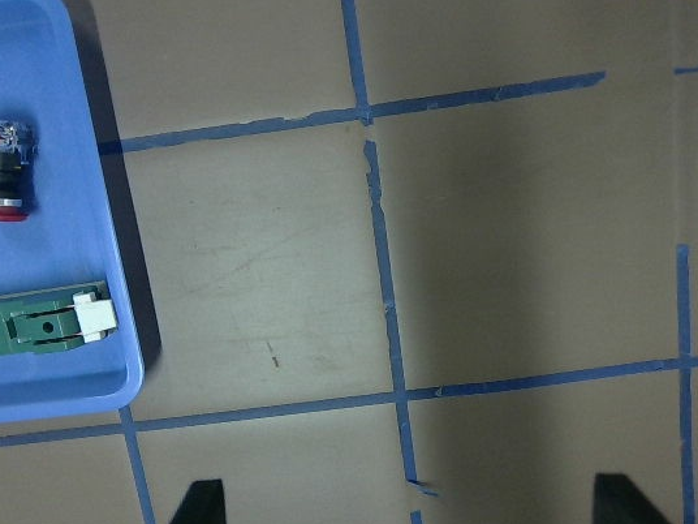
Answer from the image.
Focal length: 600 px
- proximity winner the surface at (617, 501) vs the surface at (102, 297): The surface at (617, 501)
